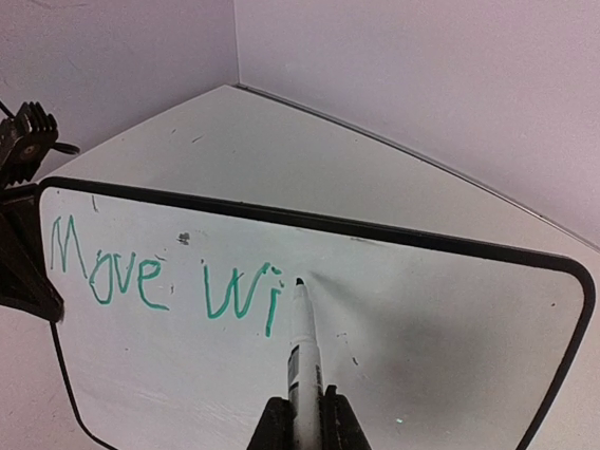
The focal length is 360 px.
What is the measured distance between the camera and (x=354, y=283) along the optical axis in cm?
14.3

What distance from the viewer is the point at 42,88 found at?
1.586ft

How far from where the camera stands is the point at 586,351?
0.945 ft

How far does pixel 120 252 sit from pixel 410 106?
51.4 centimetres

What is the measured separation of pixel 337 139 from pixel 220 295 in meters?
0.463

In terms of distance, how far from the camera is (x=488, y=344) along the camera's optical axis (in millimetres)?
134

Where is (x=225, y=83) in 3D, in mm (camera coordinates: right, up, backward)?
(-178, 336, -814)

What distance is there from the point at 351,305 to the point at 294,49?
642mm

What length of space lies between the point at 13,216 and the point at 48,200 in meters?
0.049

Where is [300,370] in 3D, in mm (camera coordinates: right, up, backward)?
(0, -40, -95)

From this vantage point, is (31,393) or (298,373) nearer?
(298,373)

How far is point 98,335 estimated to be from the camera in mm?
187

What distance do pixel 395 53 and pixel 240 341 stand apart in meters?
0.515

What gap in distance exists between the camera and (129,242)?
0.545 ft

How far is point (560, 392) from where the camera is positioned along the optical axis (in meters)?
0.262

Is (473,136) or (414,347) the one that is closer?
(414,347)

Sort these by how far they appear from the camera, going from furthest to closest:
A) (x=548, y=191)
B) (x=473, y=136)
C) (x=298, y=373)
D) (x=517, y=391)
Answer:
1. (x=473, y=136)
2. (x=548, y=191)
3. (x=517, y=391)
4. (x=298, y=373)

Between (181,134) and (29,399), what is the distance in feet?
1.574

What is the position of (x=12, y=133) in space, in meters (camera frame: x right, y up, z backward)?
(-0.162, 0.052, -0.157)

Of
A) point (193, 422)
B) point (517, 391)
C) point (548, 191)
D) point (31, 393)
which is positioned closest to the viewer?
point (517, 391)

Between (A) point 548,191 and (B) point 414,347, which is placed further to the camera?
(A) point 548,191

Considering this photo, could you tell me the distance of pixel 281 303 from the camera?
0.500 ft

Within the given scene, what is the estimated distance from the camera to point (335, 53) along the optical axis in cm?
60.1
